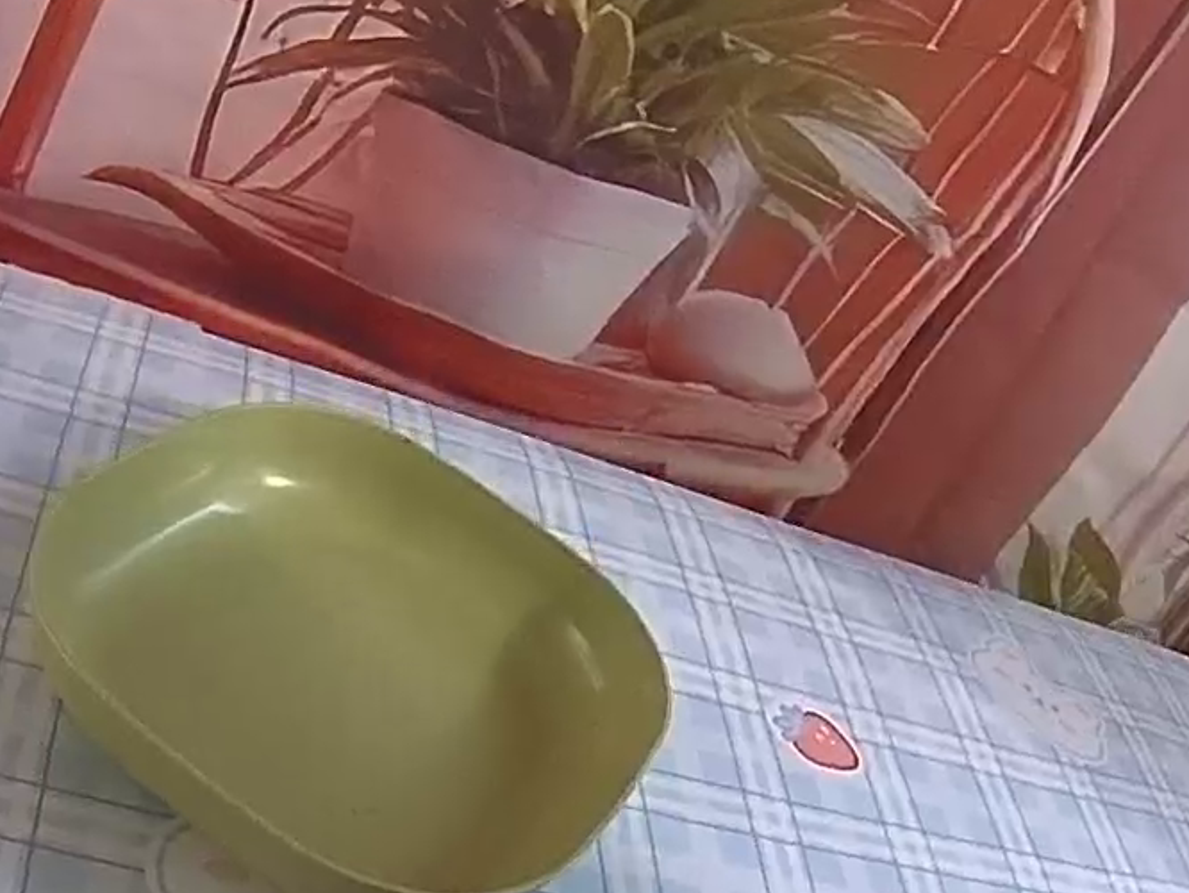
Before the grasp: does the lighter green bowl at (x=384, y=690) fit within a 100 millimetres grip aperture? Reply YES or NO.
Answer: NO
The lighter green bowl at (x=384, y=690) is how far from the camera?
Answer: 342 millimetres
